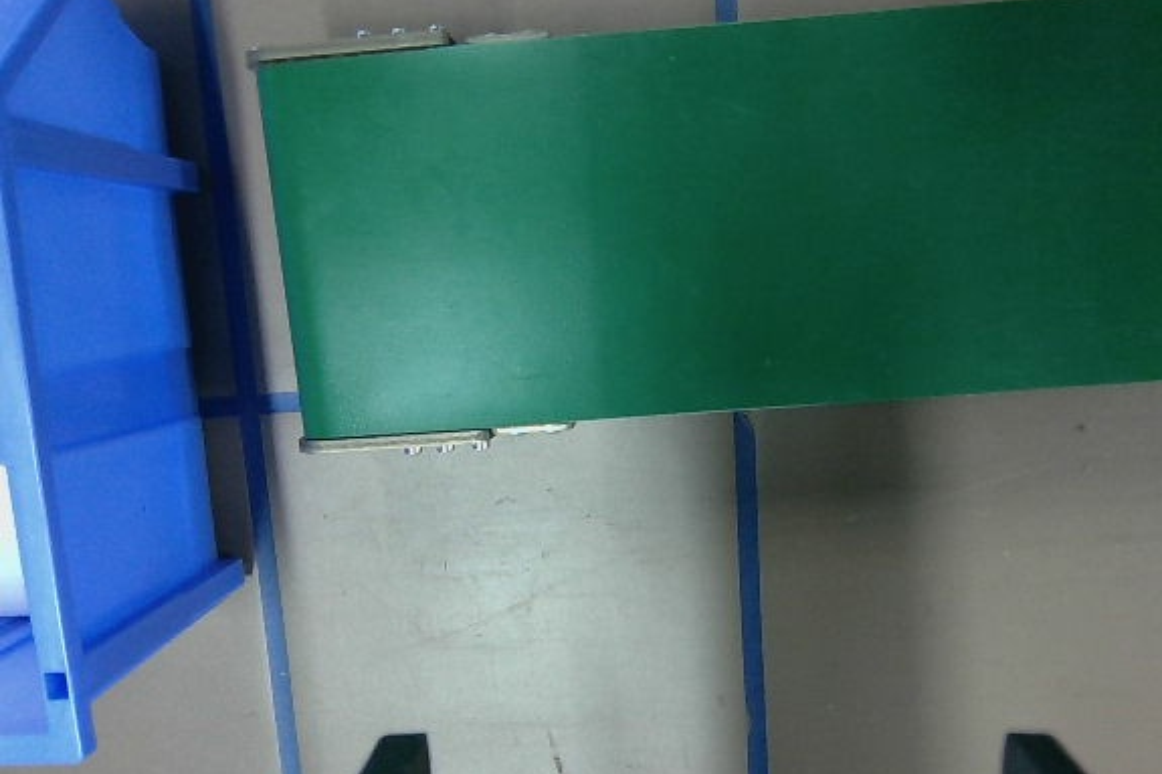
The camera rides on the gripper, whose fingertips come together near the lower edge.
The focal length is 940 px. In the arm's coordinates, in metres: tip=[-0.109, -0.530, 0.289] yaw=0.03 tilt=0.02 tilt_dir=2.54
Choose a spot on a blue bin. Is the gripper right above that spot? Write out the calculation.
Blue bin: pixel (110, 564)
Going straight down, the gripper lands at: (693, 472)
Error right in the picture ≈ -0.235 m
Error up in the picture ≈ -0.017 m
Picture right, in the arm's axes = (cos(yaw), sin(yaw)) = (cos(0.03), sin(0.03)) = (1.000, 0.030)
Picture up, in the arm's axes = (-sin(yaw), cos(yaw)) = (-0.030, 1.000)
Move = error right · picture right + error up · picture up = -0.235 · (1.000, 0.030) + (-0.017) · (-0.030, 1.000) = (-0.234, -0.024) m
Target = tip + move = (-0.109, -0.530) + (-0.234, -0.024) = (-0.343, -0.554) m
Distance to move = √((-0.234)² + (-0.024)²) = 0.235 m
Lined up (within 0.02 m)? 0.235 ≥ 0.02, so no
